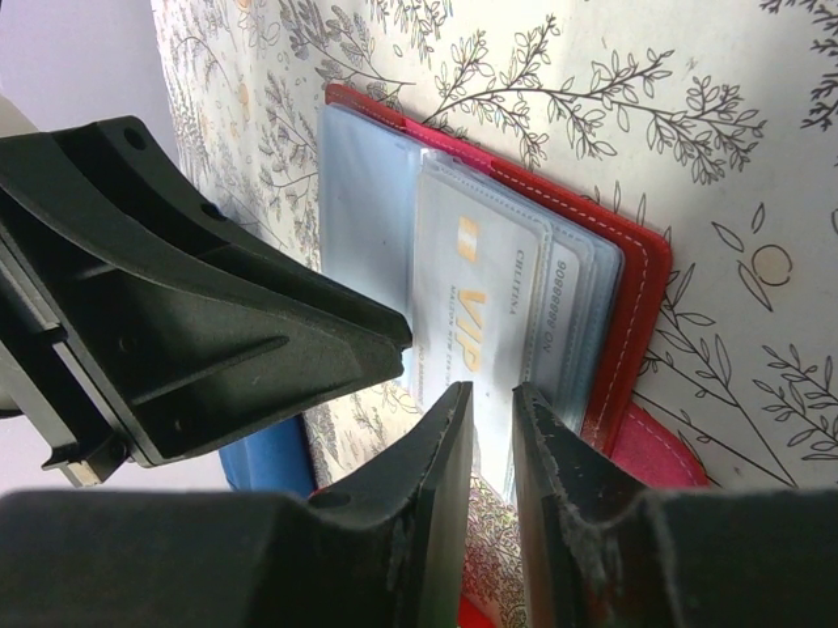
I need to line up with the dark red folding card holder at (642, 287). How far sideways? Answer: right by 3.2 cm
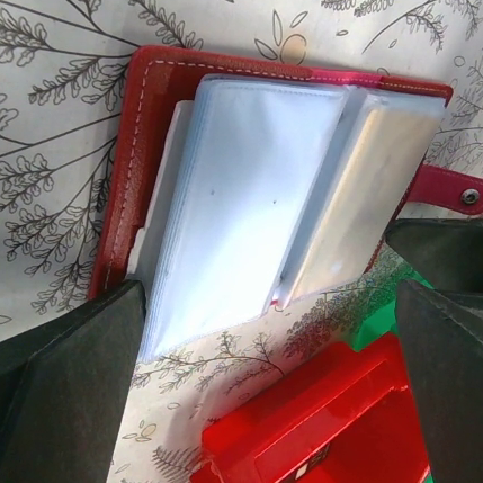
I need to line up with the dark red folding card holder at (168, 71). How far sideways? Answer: left by 2.4 cm
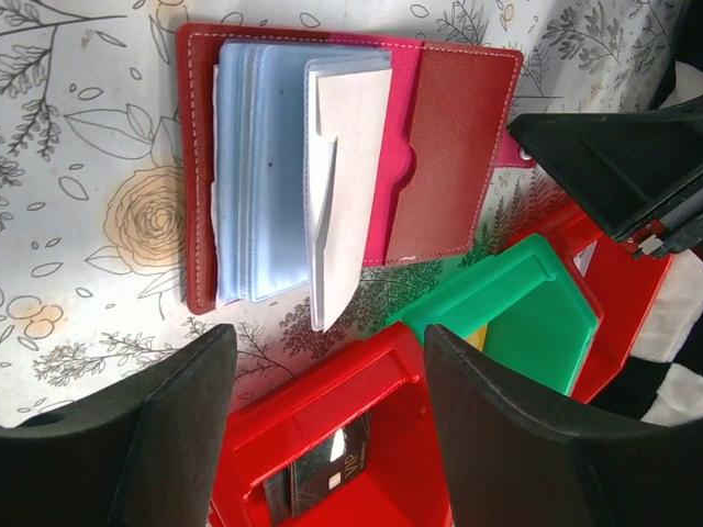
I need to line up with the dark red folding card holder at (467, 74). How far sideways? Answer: right by 5.9 cm
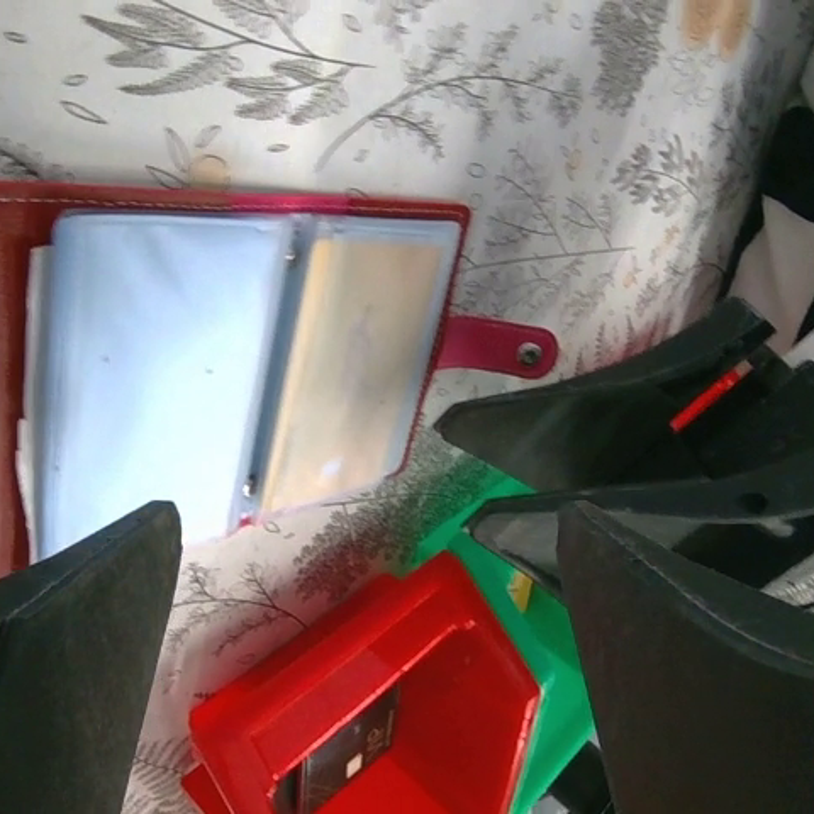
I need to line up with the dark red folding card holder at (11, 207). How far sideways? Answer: left by 6.7 cm
